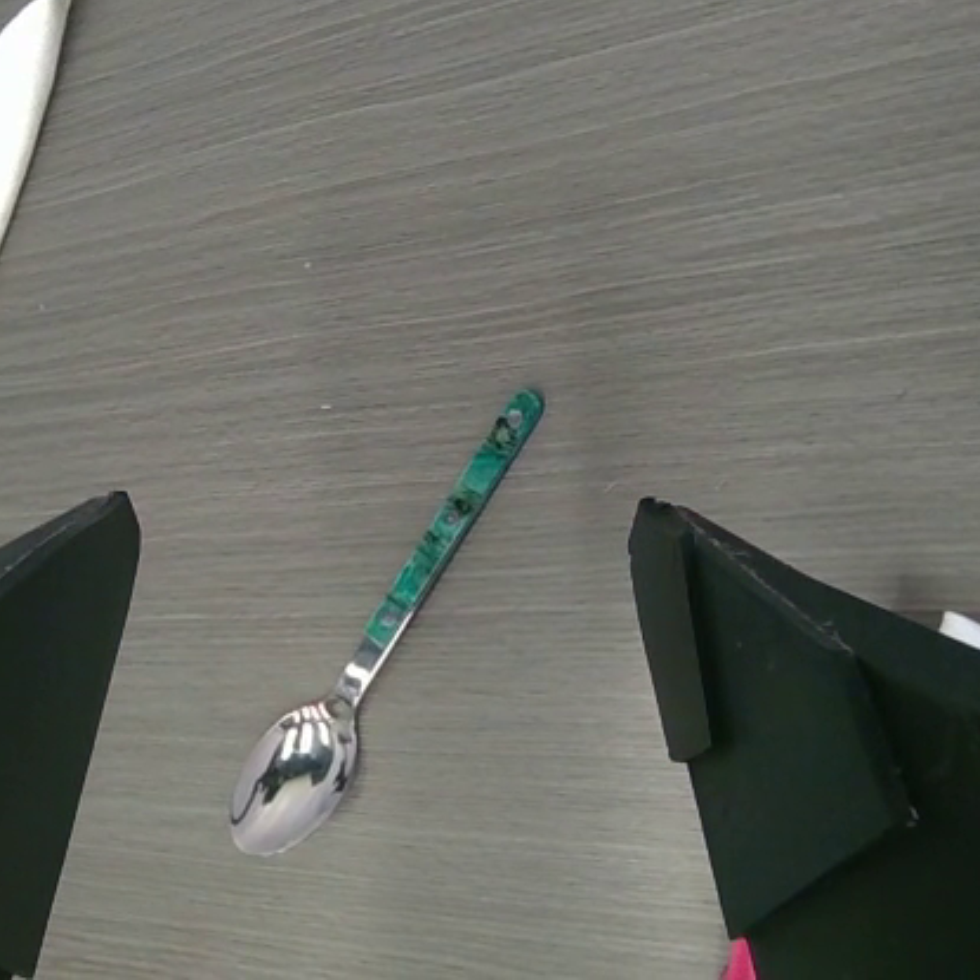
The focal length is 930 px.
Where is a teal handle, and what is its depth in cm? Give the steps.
Pixel: (520, 419)
Edge pixels: (375, 642), (536, 392)
Span in the image = √((536 − 375)² + (642 − 392)²) = 297 px
True span ≈ 11.6 cm
Depth = focal length × true span ÷ span in the image = 930 × 11.6 ÷ 297 = 36.3 cm
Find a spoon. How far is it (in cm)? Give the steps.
Pixel: (298, 768)
Edge pixels: (248, 854), (526, 390)
Span in the image = √((526 − 248)² + (854 − 390)²) = 541 px
True span ≈ 20.9 cm
Depth = focal length × true span ÷ span in the image = 930 × 20.9 ÷ 541 = 35.9 cm
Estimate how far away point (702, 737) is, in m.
0.122
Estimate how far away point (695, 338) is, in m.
0.337
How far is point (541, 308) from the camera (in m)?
0.362
